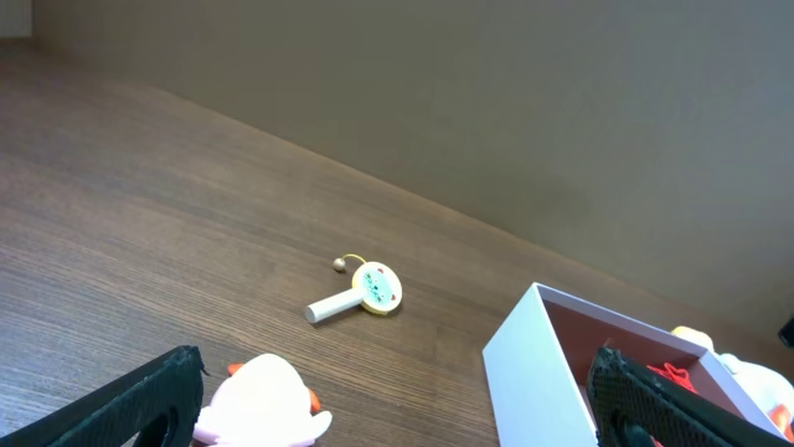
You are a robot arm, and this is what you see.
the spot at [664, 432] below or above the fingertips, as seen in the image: below
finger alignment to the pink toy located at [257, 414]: 7.2 centimeters left, 10.7 centimeters down
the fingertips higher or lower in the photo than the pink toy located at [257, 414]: higher
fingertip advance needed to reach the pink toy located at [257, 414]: 7.2 centimeters
